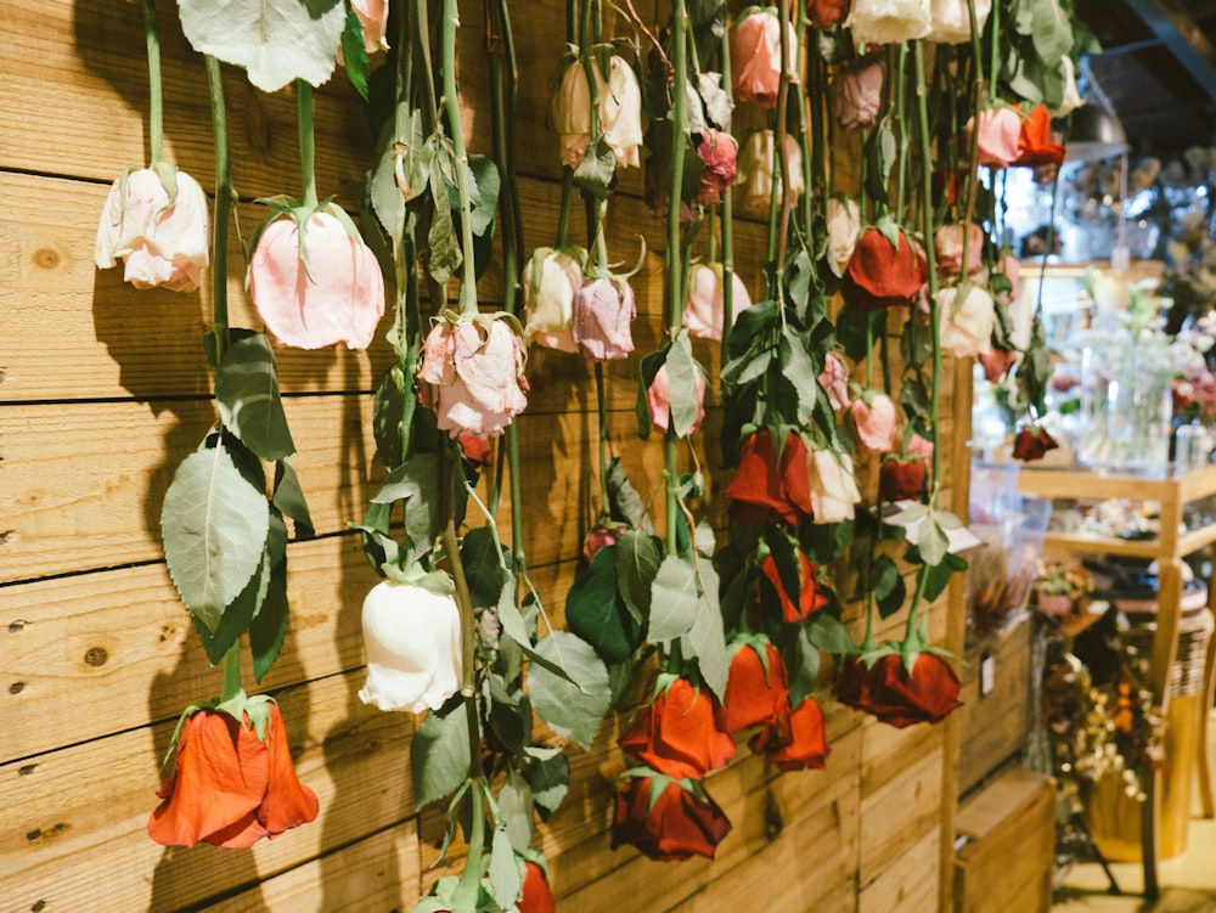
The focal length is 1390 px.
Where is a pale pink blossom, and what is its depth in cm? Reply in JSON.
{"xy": [316, 283], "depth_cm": 52.7}
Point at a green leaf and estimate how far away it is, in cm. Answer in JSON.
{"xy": [212, 533], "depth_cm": 52.6}
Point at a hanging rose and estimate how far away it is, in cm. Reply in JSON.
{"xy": [231, 781], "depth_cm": 53.8}
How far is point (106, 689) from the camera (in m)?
0.592
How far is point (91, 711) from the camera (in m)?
0.589
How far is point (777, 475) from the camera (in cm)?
72.7
